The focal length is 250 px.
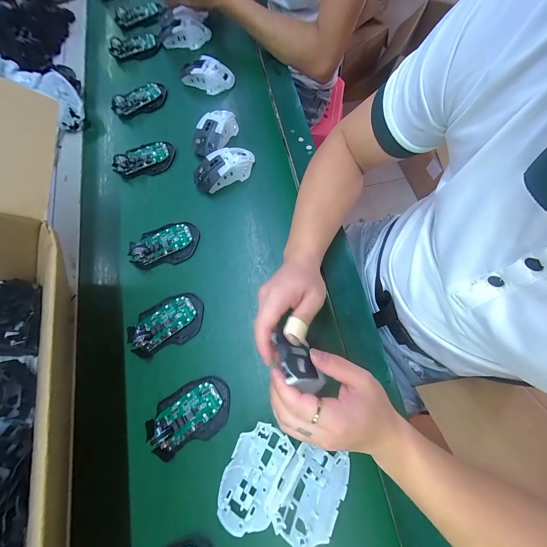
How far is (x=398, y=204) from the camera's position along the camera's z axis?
1.915ft

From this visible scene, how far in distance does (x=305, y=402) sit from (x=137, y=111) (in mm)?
624

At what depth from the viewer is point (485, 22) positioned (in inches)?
7.14

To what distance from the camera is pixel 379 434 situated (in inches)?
9.35

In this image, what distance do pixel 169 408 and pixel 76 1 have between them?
98.2 cm

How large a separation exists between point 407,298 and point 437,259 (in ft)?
0.254

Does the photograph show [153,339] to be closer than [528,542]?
No

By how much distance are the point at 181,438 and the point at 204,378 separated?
7.6 cm

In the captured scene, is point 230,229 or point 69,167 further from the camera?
point 69,167

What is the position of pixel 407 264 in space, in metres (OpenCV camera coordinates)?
(0.191, -0.012, 0.351)

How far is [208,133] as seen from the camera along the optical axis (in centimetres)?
44.7

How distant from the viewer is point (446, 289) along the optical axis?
0.950 ft

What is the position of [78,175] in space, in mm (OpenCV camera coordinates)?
(-378, -189, 474)

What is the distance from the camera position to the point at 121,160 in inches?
17.87

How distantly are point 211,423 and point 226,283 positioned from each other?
199mm

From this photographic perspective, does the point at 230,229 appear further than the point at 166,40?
No

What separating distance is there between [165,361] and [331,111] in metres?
0.896

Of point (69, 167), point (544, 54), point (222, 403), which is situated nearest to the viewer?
point (544, 54)

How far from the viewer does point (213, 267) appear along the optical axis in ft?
1.332

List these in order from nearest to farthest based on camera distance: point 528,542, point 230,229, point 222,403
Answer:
point 528,542 < point 222,403 < point 230,229

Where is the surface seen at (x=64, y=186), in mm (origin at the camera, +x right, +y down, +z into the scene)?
(-410, -171, 481)

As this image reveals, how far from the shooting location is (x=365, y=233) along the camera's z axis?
0.501 meters

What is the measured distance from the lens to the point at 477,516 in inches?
8.50
